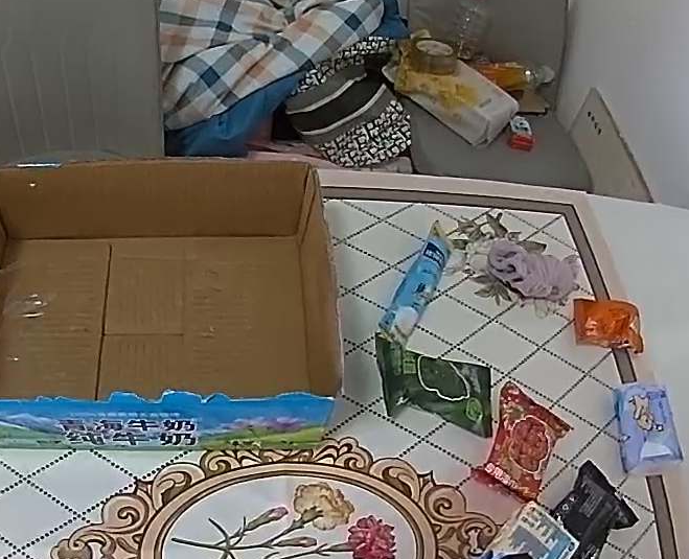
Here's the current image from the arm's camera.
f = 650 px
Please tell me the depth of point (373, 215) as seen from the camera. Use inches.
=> It's 29.5 inches away.
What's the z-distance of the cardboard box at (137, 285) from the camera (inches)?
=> Roughly 24.5 inches.
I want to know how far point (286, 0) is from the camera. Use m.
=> Depth: 1.259 metres.
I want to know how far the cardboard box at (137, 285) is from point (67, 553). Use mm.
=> Straight line: 275 millimetres.
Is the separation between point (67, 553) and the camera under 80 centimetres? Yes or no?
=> yes
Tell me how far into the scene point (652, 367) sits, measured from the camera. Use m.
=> Around 0.706 metres.
